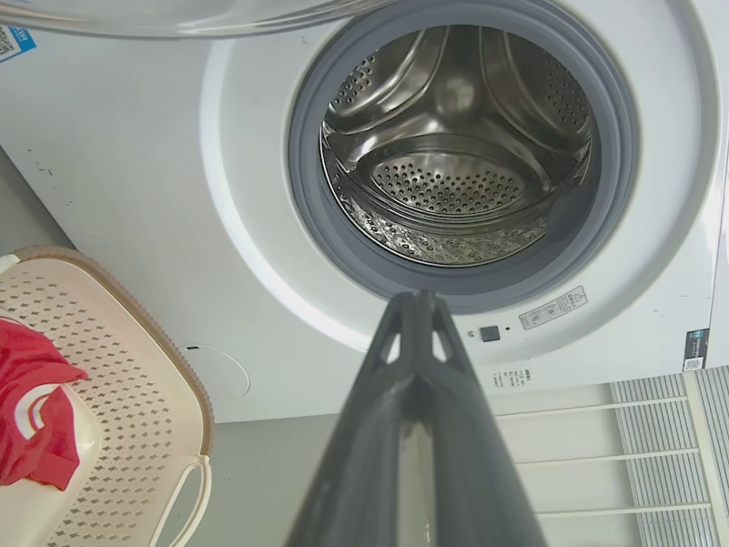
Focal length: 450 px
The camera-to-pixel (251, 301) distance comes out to 0.562 m.
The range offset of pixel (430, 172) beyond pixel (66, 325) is 0.313 m.
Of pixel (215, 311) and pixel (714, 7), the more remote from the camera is pixel (215, 311).
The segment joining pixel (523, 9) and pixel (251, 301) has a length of 0.420 m.
